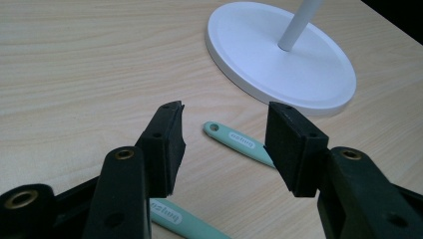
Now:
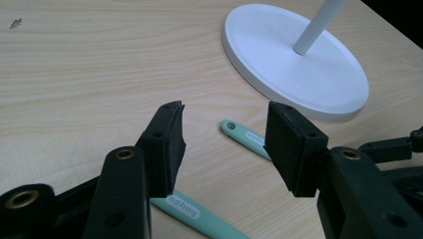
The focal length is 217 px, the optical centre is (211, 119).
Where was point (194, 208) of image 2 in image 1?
[175, 213]
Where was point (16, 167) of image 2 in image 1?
out of view
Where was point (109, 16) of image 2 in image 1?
[89, 23]
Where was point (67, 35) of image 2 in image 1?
[46, 45]
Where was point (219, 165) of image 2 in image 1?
[203, 168]
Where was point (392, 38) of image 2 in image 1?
[381, 28]
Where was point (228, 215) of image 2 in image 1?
[212, 218]
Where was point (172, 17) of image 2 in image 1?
[154, 20]
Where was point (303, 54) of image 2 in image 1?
[289, 50]
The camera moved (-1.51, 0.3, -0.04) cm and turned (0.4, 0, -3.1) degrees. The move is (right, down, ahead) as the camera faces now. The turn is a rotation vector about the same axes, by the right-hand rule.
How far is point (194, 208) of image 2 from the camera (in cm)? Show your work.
Match in image 1: (175, 213)
Lens distortion: small
Corrected for the turn = (175, 213) rotated by (-0.4, 0, 3.1) degrees = (170, 213)
Parallax in x = 170 − 194 = -24 px
Pixels from centre = 170 − 211 = -41 px
Depth = (focal length × move right − pixels from centre × move ahead) ÷ parallax = (217 × (-1.51) − (-41) × (-0.04)) ÷ (-24) = (-327.67 − 1.64) ÷ (-24) = -329.31 ÷ (-24) = 13.7 cm
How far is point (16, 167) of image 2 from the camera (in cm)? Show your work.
Match in image 1: out of view, so can't triangulate
Estimated depth ≈ 13.2 cm
